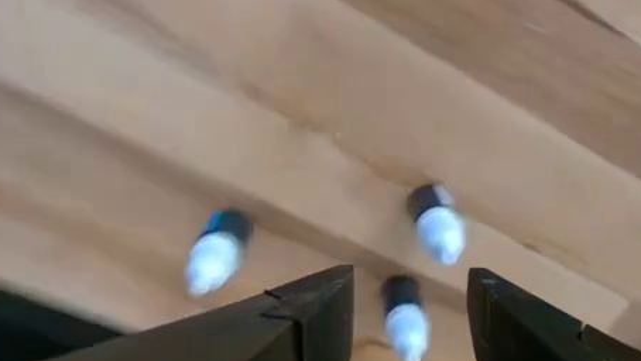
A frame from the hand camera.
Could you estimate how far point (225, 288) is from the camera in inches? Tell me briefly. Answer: In this image, the depth of point (225, 288) is roughly 8.8 in.
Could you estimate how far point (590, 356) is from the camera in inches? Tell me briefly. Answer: In this image, the depth of point (590, 356) is roughly 2.3 in.
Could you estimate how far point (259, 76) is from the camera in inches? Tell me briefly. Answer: In this image, the depth of point (259, 76) is roughly 7.4 in.
